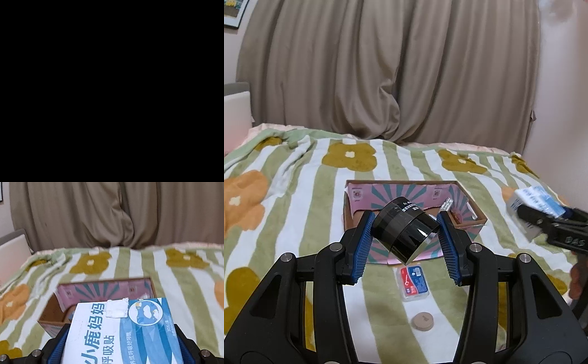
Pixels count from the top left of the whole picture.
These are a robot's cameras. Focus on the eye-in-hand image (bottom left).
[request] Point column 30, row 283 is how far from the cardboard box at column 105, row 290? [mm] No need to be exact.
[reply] about 486 mm
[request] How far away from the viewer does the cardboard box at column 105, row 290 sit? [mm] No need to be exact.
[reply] about 421 mm
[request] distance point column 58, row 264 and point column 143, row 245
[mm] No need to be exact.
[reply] about 626 mm
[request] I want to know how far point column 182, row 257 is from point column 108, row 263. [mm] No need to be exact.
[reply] about 422 mm
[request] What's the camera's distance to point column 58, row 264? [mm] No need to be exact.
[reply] about 851 mm
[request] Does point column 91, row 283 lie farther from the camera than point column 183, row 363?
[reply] yep
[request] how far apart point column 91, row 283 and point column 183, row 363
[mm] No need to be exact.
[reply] about 377 mm
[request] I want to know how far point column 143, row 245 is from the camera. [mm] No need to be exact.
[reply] about 974 mm
